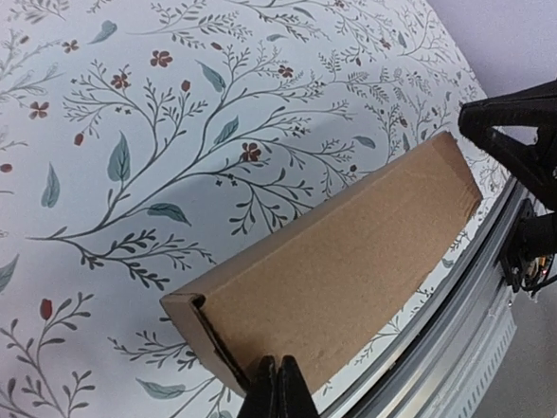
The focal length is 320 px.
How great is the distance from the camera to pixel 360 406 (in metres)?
0.222

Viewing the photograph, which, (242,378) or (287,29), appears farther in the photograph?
(287,29)

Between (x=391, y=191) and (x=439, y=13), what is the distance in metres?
0.621

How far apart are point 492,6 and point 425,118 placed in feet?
1.238

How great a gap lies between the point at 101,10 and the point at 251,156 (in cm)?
16.7

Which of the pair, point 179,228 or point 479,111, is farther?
point 179,228

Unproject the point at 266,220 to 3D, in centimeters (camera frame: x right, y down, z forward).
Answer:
(-0.8, 0.8, 21.5)

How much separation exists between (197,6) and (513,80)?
1.922 feet

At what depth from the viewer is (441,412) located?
9.79 inches

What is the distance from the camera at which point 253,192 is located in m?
0.215

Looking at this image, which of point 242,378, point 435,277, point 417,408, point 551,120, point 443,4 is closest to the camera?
point 242,378

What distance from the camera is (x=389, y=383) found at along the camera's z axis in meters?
0.237

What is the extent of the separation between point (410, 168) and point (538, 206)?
21.96 inches

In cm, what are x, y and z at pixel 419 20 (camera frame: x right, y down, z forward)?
(23.0, -30.7, 43.2)

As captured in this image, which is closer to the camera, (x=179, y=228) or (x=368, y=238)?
(x=368, y=238)

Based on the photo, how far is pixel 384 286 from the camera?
0.125 metres

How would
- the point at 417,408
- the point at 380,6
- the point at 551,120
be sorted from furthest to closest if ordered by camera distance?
the point at 380,6
the point at 417,408
the point at 551,120

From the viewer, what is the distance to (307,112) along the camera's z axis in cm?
25.6

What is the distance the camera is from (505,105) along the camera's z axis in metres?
0.131

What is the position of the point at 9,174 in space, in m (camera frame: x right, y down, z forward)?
(-0.156, -0.019, 0.142)

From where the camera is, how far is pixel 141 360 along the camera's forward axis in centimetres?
15.6

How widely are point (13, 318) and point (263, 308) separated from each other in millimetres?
143

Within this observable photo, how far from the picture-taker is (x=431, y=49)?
16.42 inches
